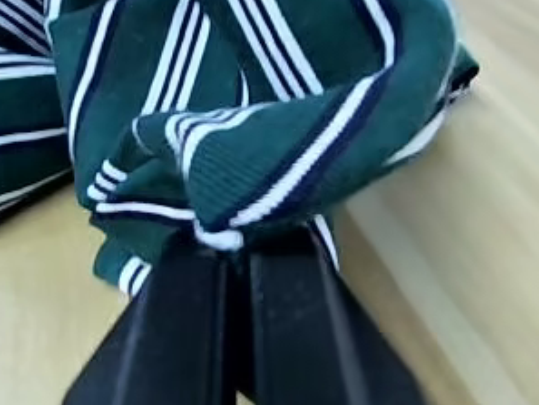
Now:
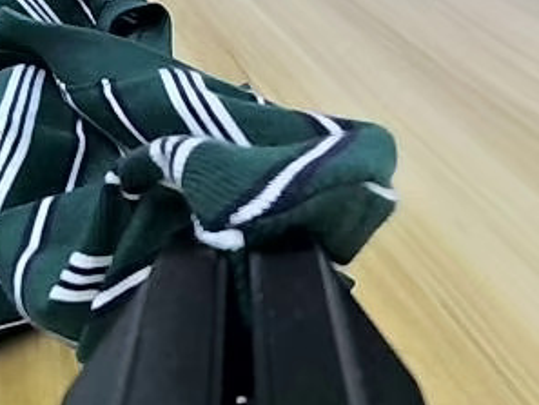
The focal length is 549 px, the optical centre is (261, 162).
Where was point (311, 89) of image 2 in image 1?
out of view
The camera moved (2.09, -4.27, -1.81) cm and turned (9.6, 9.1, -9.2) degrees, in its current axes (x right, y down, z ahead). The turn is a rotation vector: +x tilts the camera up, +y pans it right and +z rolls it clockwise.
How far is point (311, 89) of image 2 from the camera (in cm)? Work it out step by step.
Match in image 1: out of view, so can't triangulate
Depth by eye ≈ 35.0 cm
